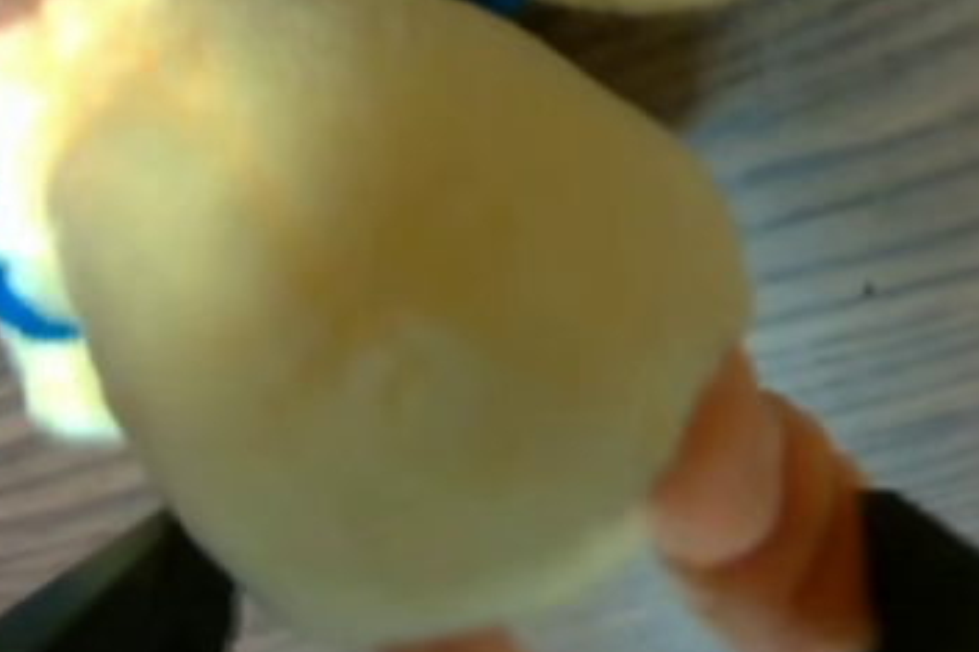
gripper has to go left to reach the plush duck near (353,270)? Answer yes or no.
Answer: Yes
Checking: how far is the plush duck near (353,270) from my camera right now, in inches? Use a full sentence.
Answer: Looking through the camera, the plush duck near (353,270) is about 2.9 inches away.
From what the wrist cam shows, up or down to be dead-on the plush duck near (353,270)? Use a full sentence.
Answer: Per the wrist feed, pointing the jaws at the plush duck near (353,270) needs a move up.
